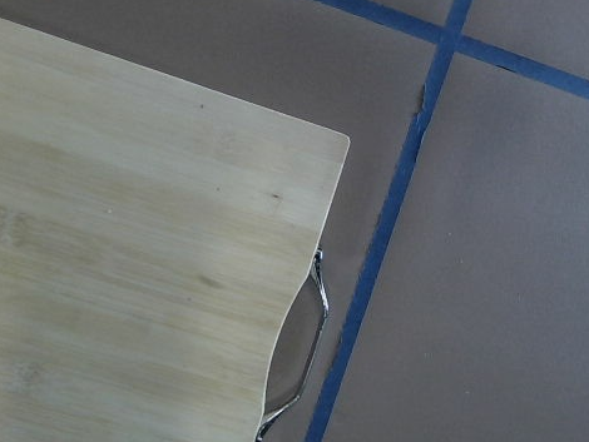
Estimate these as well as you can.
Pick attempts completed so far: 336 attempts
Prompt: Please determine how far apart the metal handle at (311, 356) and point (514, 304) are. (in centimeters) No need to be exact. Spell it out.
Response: Twelve centimetres

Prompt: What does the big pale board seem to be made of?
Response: Wood or bamboo

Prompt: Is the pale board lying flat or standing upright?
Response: The board is lying flat.

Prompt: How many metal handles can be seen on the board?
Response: There is one metal handle in view.

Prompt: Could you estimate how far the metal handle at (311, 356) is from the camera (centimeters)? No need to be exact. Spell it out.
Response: Thirty-four centimetres

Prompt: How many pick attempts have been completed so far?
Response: So far, 336 pick attempts have been completed.

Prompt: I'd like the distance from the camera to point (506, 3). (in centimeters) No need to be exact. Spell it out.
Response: Thirty-two centimetres

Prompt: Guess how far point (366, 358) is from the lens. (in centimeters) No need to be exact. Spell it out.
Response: Thirty-four centimetres

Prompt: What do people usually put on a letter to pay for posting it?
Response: A postage stamp

